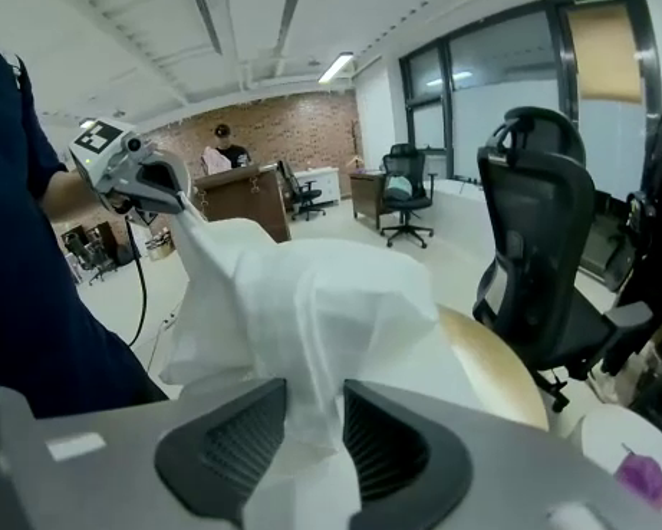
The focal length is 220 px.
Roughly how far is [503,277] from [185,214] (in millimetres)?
850

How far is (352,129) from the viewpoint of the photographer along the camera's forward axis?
4392 mm

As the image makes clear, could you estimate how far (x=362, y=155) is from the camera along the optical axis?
4.672 m

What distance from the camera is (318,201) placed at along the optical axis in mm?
4411

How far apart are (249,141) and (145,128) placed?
2171mm

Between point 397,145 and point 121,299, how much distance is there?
13.698 ft

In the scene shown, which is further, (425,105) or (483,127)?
(425,105)

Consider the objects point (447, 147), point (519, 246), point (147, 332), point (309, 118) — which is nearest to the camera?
point (519, 246)

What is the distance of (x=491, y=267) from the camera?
768mm

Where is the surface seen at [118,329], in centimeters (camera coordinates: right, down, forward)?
(-226.2, 67.2, 166.3)

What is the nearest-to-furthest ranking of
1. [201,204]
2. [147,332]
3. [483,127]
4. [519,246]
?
[519,246]
[201,204]
[147,332]
[483,127]

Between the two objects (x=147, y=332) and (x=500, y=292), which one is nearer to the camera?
(x=500, y=292)

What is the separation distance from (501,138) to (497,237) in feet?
1.399

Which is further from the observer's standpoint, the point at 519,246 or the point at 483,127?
the point at 483,127

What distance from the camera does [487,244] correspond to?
1.899m

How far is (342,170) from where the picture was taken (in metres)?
4.636

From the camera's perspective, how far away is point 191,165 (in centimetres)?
372.7

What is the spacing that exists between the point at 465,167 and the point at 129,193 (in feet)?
11.530

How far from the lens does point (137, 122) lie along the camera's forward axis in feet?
9.611

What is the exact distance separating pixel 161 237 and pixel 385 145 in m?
4.593

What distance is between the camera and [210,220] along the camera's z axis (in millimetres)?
845

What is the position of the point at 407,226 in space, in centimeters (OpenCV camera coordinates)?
(92.2, -47.2, 255.8)

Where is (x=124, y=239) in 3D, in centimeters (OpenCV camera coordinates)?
(-458.7, -63.3, 366.7)
